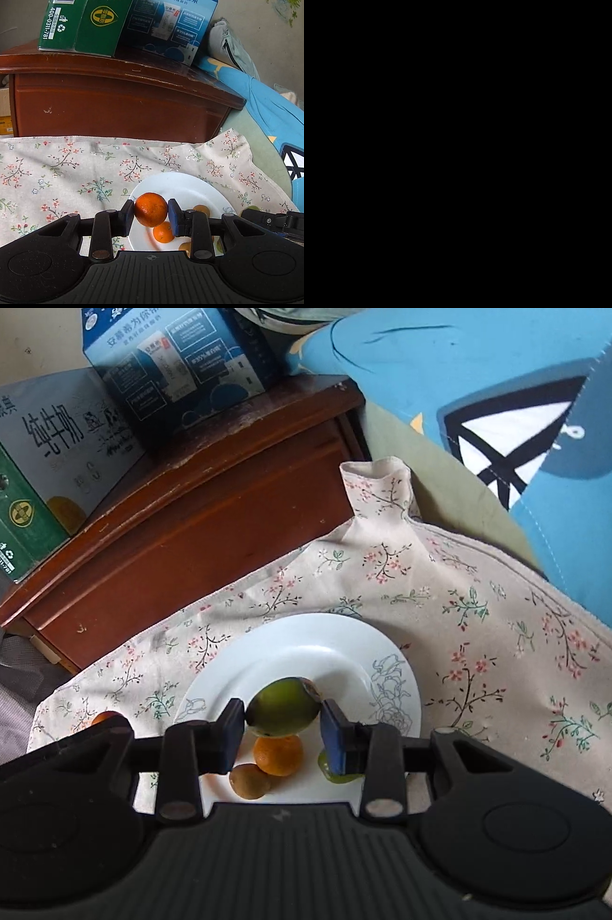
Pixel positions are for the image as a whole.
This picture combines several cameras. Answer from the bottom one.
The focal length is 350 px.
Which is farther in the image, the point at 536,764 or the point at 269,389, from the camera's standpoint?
the point at 269,389

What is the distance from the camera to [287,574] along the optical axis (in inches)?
14.99

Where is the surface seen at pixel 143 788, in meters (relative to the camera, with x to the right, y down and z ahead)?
(-0.143, 0.157, 0.260)

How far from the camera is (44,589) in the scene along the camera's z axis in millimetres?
303

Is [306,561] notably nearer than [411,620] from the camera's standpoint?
No

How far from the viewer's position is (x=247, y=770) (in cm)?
21.4

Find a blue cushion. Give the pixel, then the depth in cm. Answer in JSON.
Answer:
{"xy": [544, 425], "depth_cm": 10.3}

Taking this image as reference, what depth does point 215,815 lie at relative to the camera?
0.05 m

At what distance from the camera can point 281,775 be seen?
21.3cm

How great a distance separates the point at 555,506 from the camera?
0.397 ft

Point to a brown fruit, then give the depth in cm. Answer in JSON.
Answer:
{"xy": [249, 782], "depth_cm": 20.9}

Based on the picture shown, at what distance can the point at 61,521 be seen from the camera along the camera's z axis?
0.897ft

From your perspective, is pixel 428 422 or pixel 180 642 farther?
pixel 180 642

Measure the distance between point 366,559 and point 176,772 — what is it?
0.992 ft

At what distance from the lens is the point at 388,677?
0.24 metres

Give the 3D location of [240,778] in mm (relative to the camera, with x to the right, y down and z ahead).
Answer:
(-42, 109, 211)

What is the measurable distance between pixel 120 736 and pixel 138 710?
0.930ft

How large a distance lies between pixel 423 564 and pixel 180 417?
420mm

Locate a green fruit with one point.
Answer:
(323, 768)

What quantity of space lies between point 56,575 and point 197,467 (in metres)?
0.19
